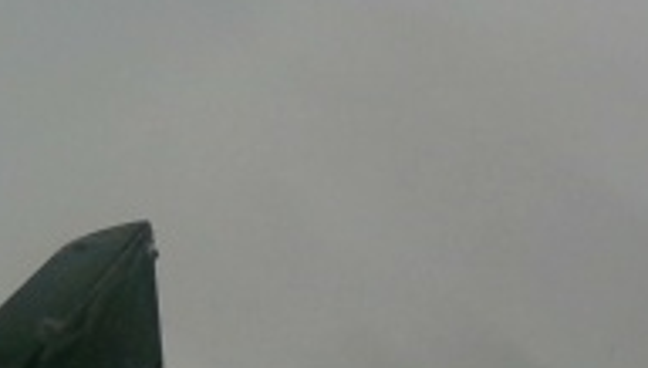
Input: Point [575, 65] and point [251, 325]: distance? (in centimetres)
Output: About 11.4 centimetres apart.
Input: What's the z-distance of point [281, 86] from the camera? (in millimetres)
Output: It's roughly 207 millimetres from the lens.
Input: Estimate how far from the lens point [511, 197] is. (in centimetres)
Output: About 18.3 centimetres from the camera.
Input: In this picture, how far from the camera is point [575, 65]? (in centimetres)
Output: 20.3 centimetres, roughly.
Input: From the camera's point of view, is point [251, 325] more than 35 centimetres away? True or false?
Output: False.
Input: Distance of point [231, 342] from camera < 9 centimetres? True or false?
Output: False.
